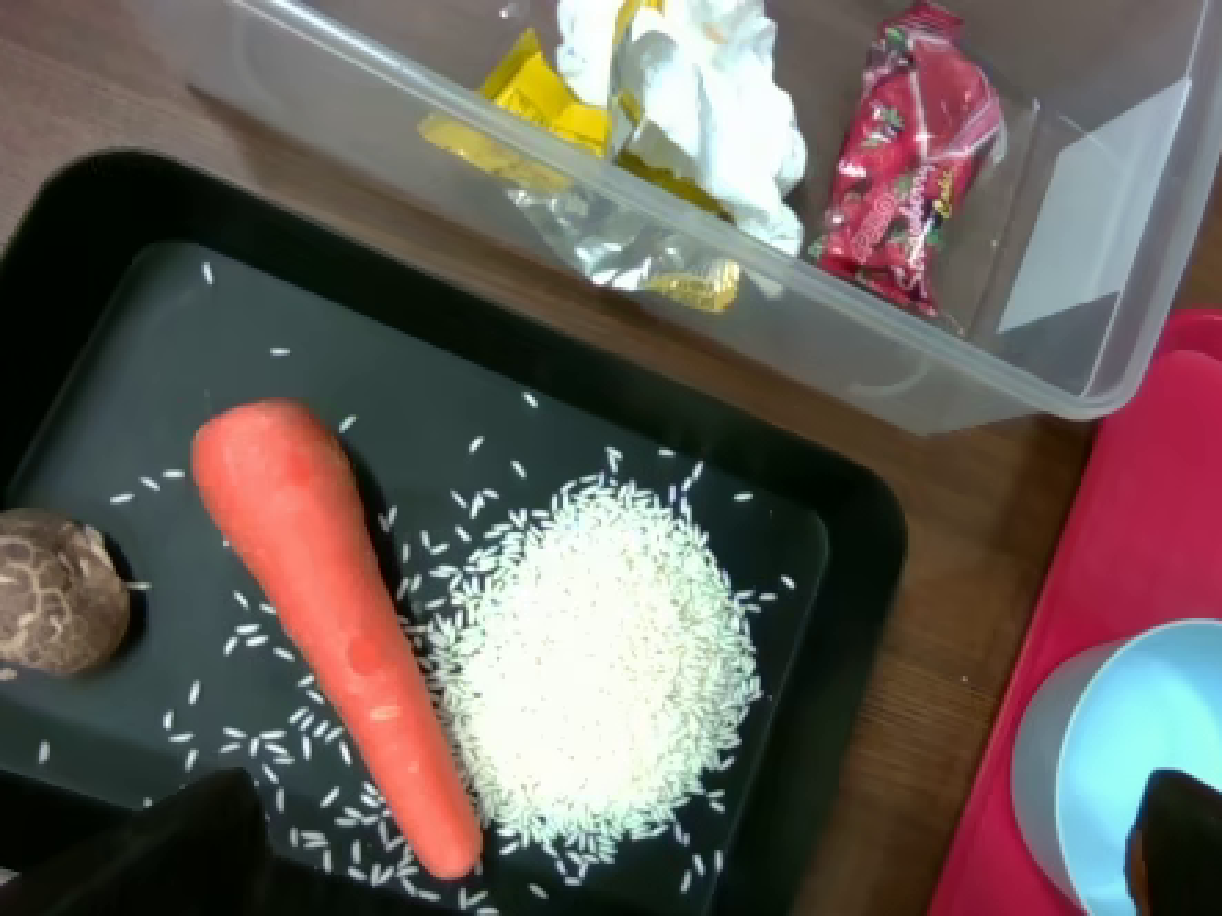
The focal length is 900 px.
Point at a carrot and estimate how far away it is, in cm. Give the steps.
Position in the image: (268, 456)
Opposite edges: (239, 409), (470, 870)
Span in the image = √((470 - 239)² + (870 - 409)²) = 516 px
Real span ≈ 14.8 cm
Depth = focal length × real span / span in the image = 900 × 14.8 / 516 = 25.8 cm
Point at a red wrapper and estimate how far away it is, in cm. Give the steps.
Position in the image: (922, 128)
Opposite edges: (851, 132), (971, 173)
Span in the image = √((971 - 851)² + (173 - 132)²) = 127 px
Real span ≈ 4.8 cm
Depth = focal length × real span / span in the image = 900 × 4.8 / 127 = 34.0 cm
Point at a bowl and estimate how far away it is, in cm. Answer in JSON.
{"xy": [1187, 699], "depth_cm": 34.5}
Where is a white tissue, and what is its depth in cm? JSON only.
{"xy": [721, 136], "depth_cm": 28.8}
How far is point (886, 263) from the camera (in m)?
0.313
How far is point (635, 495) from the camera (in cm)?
30.6
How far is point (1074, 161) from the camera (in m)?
0.327
